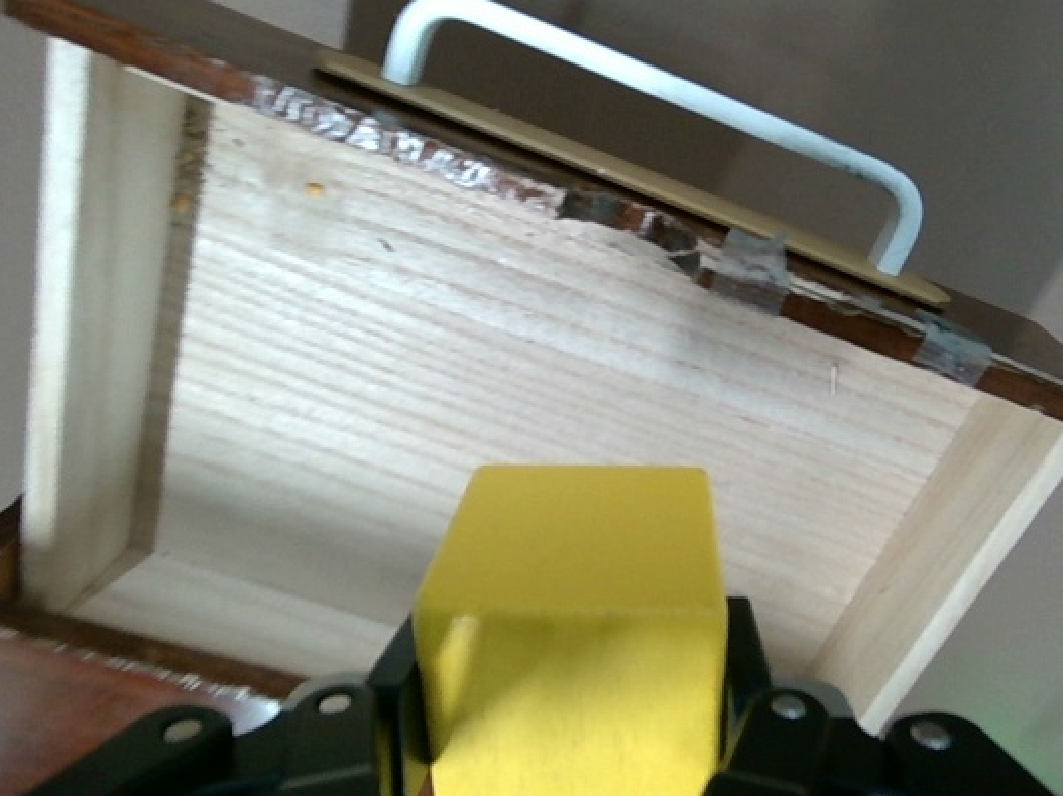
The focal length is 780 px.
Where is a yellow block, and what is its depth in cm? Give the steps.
Pixel: (569, 615)
Opposite edges: (418, 651), (723, 651)
Apparent size = 723 − 418 = 305 px
Real size ≈ 4.8 cm
Depth = focal length × real size / apparent size = 780 × 4.8 / 305 = 12.3 cm
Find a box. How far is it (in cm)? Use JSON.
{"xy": [323, 301], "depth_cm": 28.7}
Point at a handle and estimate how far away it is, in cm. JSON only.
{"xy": [430, 9], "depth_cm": 21.8}
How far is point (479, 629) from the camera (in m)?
0.120
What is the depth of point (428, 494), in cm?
32.7
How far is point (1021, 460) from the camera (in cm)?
26.3
